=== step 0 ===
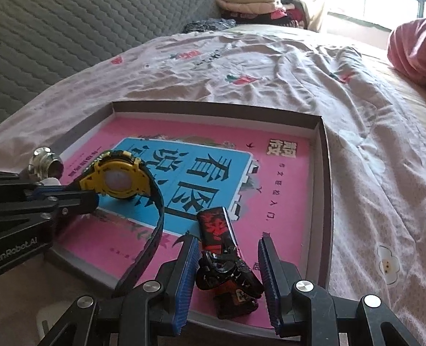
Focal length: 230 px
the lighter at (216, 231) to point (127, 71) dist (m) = 0.545
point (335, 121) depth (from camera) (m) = 0.275
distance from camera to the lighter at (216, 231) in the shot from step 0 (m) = 0.144
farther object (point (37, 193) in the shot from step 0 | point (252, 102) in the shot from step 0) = point (252, 102) in the shot from step 0
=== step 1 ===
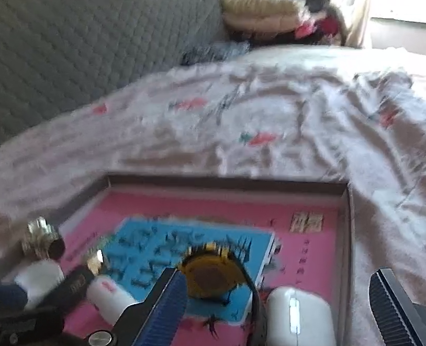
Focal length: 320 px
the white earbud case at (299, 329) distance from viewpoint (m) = 0.158
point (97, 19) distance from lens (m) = 0.988
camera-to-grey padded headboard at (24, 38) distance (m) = 0.747
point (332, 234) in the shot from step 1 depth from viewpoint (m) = 0.272
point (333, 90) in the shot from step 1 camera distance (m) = 0.684
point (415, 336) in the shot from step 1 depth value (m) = 0.065
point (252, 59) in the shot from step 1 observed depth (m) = 1.382
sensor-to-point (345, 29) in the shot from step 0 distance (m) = 1.888
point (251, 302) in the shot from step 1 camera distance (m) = 0.218
